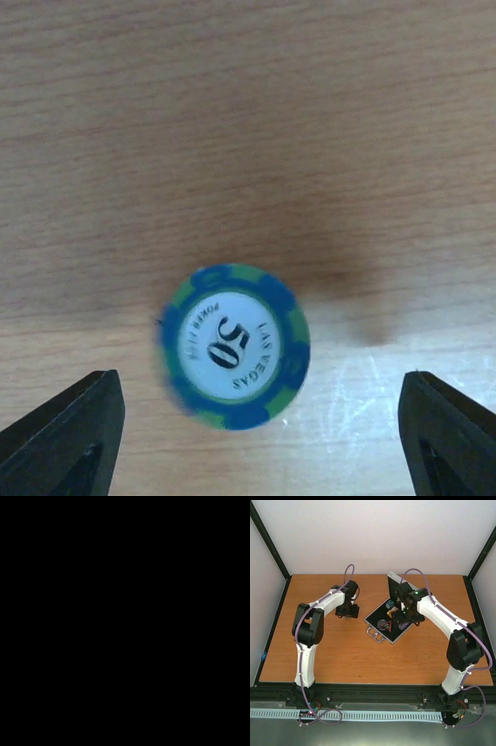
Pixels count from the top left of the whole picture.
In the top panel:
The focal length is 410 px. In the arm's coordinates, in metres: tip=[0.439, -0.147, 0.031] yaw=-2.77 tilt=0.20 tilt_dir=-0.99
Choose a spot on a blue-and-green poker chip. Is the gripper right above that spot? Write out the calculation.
Blue-and-green poker chip: pixel (235, 346)
Spot straight below the gripper: (262, 386)
Gap right in the picture: about -0.007 m
Gap up in the picture: about 0.010 m
Picture right, in the arm's axes = (cos(yaw), sin(yaw)) = (cos(-2.77), sin(-2.77)) = (-0.932, -0.363)
Picture up, in the arm's axes = (-sin(yaw), cos(yaw)) = (0.363, -0.932)
Move = gap right * picture right + gap up * picture up = -0.007 * (-0.932, -0.363) + 0.010 * (0.363, -0.932) = (0.010, -0.007) m
Goal = tip + move = (0.439, -0.147) + (0.010, -0.007) = (0.449, -0.154) m
Length of the move = sqrt(0.010^2 + (-0.007)^2) = 0.012 m
Lined up (within 0.02 m)? 0.012 < 0.02, so yes
